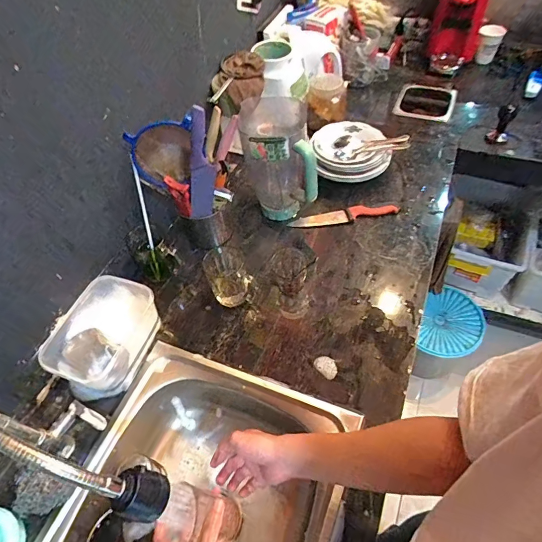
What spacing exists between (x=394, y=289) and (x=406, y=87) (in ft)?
2.569

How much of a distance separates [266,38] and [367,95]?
0.374 m

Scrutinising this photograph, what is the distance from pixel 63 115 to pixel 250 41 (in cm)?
64.1

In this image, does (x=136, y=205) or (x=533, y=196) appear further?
(x=533, y=196)

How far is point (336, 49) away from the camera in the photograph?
44.32 inches

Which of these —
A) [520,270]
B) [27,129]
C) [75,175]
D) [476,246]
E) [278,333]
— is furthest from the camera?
[476,246]

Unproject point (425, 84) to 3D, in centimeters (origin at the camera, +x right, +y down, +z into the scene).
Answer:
(48.5, -58.6, 122.5)

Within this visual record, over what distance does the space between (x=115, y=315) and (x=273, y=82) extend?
0.703 m

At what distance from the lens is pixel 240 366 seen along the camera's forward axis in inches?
28.23

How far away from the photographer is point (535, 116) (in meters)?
1.047

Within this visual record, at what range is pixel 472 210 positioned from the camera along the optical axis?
1573 millimetres

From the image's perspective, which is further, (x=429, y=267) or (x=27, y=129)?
(x=429, y=267)

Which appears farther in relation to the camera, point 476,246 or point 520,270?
point 476,246

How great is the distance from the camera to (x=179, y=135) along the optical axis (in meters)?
0.794

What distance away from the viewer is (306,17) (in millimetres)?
1133

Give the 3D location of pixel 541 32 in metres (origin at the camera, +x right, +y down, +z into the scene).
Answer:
(0.824, -0.727, 1.188)

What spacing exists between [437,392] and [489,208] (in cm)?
74.8

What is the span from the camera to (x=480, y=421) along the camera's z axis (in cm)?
39.0

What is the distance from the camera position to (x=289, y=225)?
0.928 meters

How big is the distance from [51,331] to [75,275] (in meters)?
0.105

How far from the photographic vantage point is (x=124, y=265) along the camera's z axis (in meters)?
0.789

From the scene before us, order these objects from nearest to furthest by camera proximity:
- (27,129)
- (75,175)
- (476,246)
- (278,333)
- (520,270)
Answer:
(27,129) → (75,175) → (278,333) → (520,270) → (476,246)

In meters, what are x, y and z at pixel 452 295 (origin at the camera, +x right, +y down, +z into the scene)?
(0.684, 0.094, 1.466)
